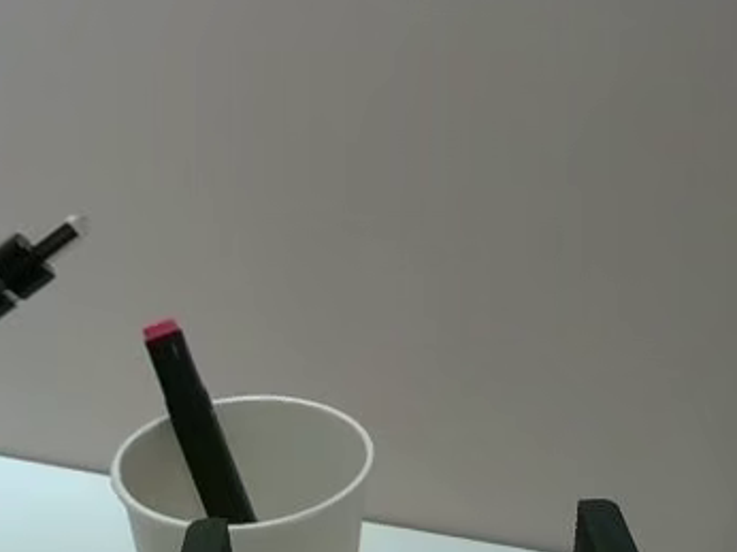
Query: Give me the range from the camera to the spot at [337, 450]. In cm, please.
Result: 32.2 cm
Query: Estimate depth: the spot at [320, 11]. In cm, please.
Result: 36.1 cm
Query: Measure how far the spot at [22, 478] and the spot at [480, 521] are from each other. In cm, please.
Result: 26.8 cm
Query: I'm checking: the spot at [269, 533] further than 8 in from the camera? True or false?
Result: true
